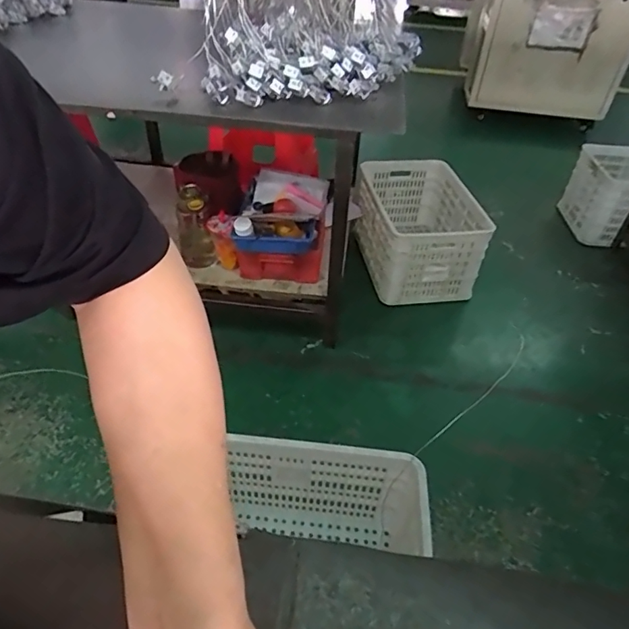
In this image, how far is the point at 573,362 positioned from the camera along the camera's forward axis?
5.132ft

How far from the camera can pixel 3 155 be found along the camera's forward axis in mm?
208

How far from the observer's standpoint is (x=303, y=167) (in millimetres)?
1856

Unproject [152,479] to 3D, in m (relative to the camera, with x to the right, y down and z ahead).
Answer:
(-0.084, 0.085, 0.250)

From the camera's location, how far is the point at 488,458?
129.0 centimetres

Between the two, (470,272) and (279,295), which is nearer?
(279,295)

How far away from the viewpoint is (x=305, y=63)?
1097 mm

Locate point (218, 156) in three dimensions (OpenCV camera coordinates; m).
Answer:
(-0.317, -0.522, 1.598)

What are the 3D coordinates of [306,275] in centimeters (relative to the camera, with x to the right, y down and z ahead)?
(-2.5, -11.6, 144.6)

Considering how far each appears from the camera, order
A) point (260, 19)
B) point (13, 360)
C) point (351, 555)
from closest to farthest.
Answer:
point (351, 555), point (260, 19), point (13, 360)

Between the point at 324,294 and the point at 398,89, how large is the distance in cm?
58.8

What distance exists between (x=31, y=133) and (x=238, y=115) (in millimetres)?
924

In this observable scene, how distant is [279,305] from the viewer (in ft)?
4.921

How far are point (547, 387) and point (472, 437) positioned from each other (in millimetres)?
366

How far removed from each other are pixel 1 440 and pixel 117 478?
122.1cm

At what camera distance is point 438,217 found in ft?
6.212

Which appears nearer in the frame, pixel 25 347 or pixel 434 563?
pixel 434 563

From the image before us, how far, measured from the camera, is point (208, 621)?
22.5 centimetres

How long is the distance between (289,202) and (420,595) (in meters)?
1.185

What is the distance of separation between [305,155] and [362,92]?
2.299ft

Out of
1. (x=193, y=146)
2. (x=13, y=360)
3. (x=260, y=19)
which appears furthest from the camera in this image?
(x=193, y=146)

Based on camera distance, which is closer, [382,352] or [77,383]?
[77,383]

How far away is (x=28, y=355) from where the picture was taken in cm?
142.0
